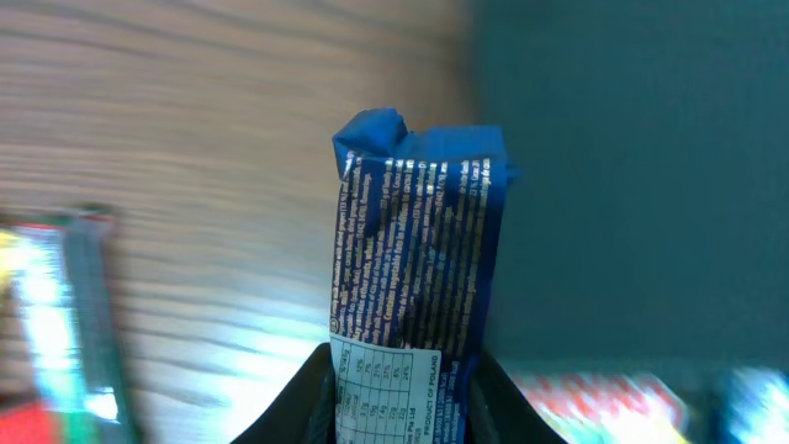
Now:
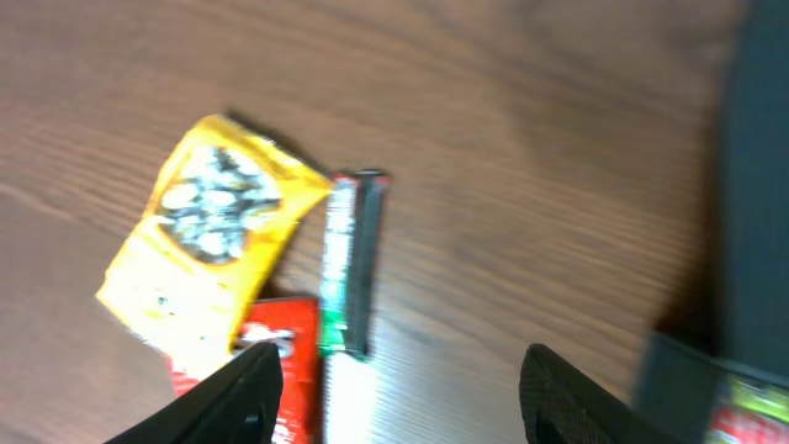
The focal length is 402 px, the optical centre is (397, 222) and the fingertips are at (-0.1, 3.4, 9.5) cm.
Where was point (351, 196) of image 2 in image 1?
[59, 255]
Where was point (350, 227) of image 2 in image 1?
[67, 296]
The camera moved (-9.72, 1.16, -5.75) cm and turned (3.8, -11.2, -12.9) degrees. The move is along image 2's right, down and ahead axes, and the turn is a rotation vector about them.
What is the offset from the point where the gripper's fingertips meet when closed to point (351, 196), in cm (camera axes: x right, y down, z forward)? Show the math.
In image 1: (59, 255)
Lens distortion: small
With the camera's turn undone = (59, 255) rotated by (-3.8, 11.2, 12.9) degrees = (173, 217)
Disparity in x = 173 - 351 = -178 px
Pixels from centre = 173 - 397 = -224 px
Depth = (focal length · move right - pixels from centre · move ahead) / disparity = (402 · (-9.72) - (-224) · (-5.75)) / (-178) = (-3907.44 - 1288) / (-178) = -5195.44 / (-178) = 29.2 cm
Right of the camera = (x - centre x) · depth / focal length = (351 - 397) · 29.2 / 402 = -3.3 cm
Down from the camera = (y - centre y) · depth / focal length = (196 - 222) · 29.2 / 402 = -1.9 cm
Offset = (right, down, depth) - fingertips = (-3.3, -1.9, 29.2) - (-0.1, 3.4, 9.5) = (-3.2, -5.3, 19.7) cm
Between the fingers? no
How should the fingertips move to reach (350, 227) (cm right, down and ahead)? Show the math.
In image 1: (67, 296)
Lens distortion: small
With the camera's turn undone = (67, 296) rotated by (-3.8, 11.2, 12.9) degrees = (170, 254)
Disparity in x = 170 - 350 = -180 px
Pixels from centre = 170 - 397 = -227 px
Depth = (focal length · move right - pixels from centre · move ahead) / disparity = (402 · (-9.72) - (-227) · (-5.75)) / (-180) = (-3907.44 - 1305.25) / (-180) = -5212.69 / (-180) = 29.0 cm
Right of the camera = (x - centre x) · depth / focal length = (350 - 397) · 29.0 / 402 = -3.4 cm
Down from the camera = (y - centre y) · depth / focal length = (227 - 222) · 29.0 / 402 = 0.4 cm
Offset = (right, down, depth) - fingertips = (-3.4, 0.4, 29.0) - (-0.1, 3.4, 9.5) = (-3.3, -3.0, 19.5) cm
Between the fingers? no
